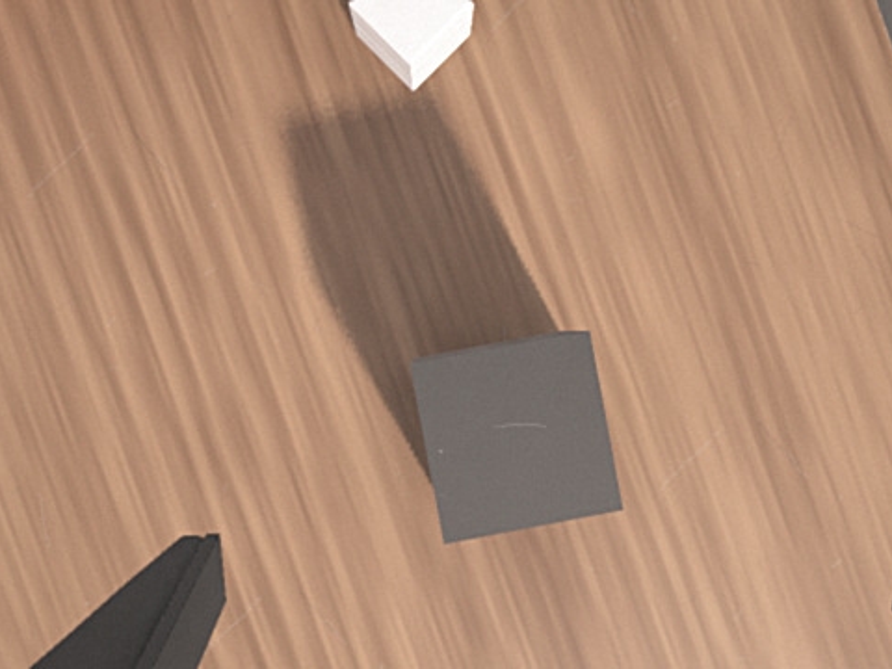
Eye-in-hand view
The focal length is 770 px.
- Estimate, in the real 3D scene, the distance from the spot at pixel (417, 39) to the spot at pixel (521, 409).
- 11 cm
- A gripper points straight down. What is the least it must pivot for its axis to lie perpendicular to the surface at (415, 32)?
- 0 degrees
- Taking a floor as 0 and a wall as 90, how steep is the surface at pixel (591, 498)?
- 0 degrees
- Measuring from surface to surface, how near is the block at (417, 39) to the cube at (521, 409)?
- 8 cm
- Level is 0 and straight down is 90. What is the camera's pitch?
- 89 degrees
